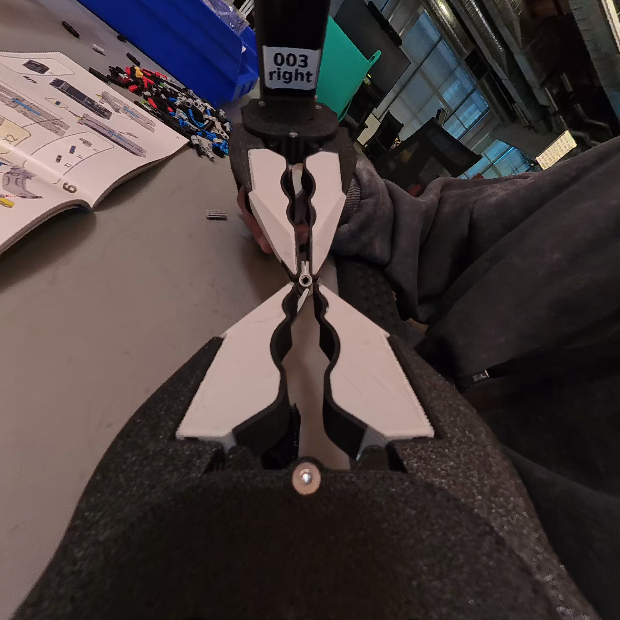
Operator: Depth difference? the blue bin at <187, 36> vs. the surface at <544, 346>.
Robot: 11.4 cm
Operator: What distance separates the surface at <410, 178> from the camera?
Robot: 132.6 cm
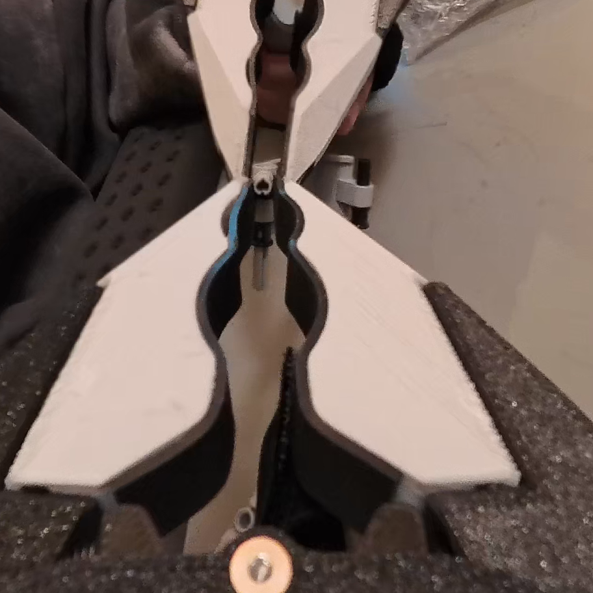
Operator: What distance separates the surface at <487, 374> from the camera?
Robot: 8.1 cm
